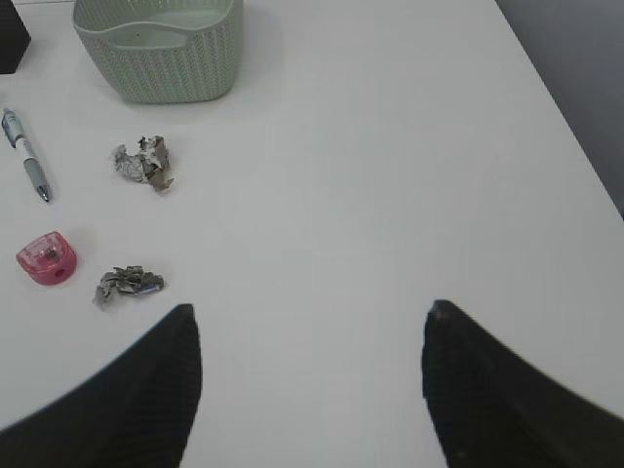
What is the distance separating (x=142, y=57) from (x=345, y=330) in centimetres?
30.9

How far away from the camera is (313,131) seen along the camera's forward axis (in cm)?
48.4

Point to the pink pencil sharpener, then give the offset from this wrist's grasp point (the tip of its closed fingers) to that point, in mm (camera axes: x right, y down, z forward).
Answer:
(45,257), offset (-207, 7, 253)

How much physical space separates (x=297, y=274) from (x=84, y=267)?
0.566 ft

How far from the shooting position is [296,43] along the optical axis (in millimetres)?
574

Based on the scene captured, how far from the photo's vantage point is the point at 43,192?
426 mm

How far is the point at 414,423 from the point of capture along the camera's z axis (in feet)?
1.040

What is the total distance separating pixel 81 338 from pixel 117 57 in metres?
0.257

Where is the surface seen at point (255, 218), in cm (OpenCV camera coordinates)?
(-5.1, 0.3, 41.8)

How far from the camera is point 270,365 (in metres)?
0.341

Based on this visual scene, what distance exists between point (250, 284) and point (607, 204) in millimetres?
320

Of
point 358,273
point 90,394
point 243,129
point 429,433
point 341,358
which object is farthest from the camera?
point 243,129

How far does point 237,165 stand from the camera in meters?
0.456

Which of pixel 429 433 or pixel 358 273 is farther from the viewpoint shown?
pixel 358 273

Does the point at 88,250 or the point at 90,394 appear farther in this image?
the point at 88,250

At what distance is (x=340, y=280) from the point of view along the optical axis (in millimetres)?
381

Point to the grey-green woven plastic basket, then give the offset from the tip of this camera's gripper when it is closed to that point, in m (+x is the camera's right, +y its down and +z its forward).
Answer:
(161, 50), offset (-0.138, -0.177, 0.318)

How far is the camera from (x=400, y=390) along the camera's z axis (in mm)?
329

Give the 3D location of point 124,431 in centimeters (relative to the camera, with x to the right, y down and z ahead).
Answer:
(-2.8, 3.2, 7.1)
